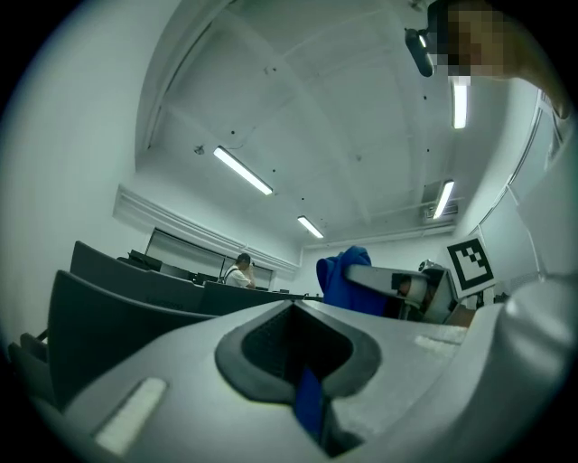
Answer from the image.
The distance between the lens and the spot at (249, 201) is 3.48 m.
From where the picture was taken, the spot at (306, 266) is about 4.53 m away.
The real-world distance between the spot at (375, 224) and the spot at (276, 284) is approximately 3.59 m.
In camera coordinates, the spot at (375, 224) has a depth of 3.75 m.
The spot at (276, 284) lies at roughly 4.22 m from the camera.
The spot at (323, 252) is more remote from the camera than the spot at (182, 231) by 2.11 m.
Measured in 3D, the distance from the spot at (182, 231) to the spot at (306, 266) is 3.67 m.
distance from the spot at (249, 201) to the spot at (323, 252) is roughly 2.81 m
